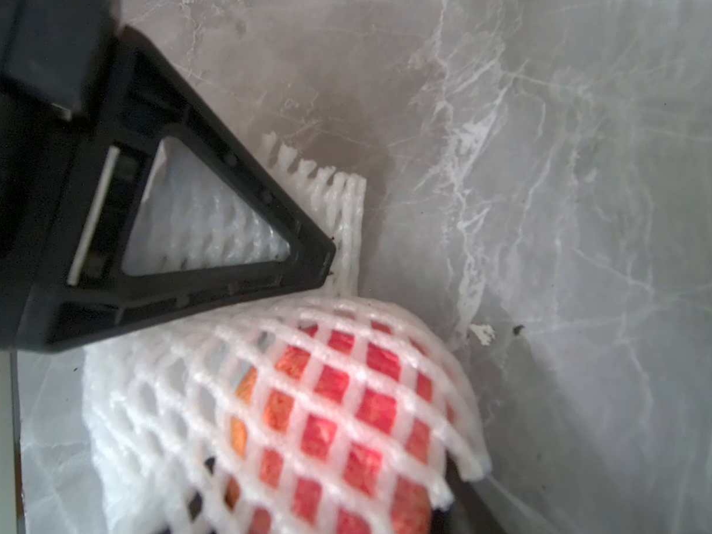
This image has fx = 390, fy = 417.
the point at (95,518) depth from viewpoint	0.148 metres
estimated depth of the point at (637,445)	0.114 metres
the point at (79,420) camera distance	0.163 metres
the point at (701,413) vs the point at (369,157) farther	the point at (369,157)
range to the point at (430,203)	0.150 metres
